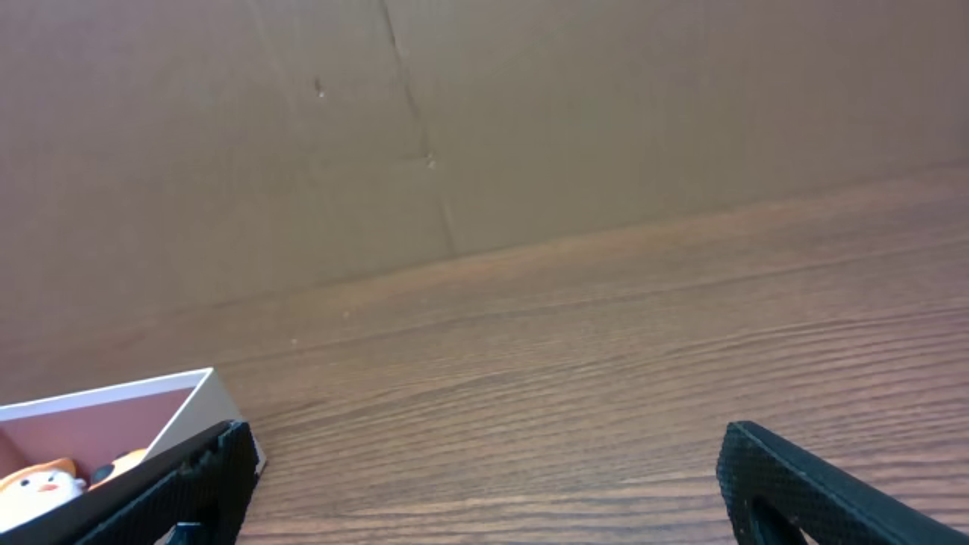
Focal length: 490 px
approach-axis distance from the jaw tips to the plush duck @ (41, 486) (cm): 18
the plush duck @ (41, 486) left or right of hand: left
TCP vertical move in camera frame for the plush duck @ (41, 486): down
